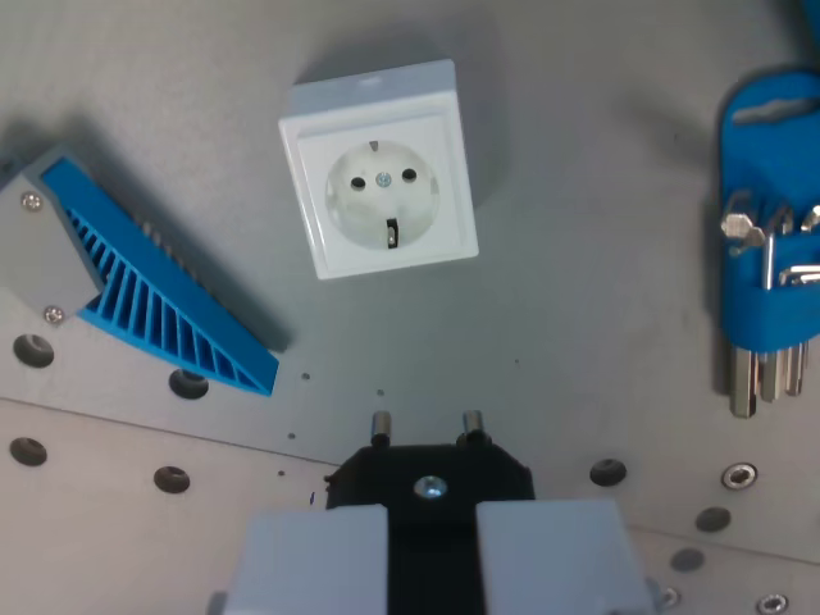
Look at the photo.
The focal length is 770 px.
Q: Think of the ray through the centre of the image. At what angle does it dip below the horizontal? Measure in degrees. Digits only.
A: 61
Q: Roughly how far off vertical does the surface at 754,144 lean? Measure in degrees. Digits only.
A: 82
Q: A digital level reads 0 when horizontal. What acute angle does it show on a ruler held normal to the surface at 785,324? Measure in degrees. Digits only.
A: 79
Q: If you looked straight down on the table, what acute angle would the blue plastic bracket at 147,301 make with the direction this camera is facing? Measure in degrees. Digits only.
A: 36
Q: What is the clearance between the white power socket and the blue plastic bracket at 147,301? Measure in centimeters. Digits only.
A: 5.8
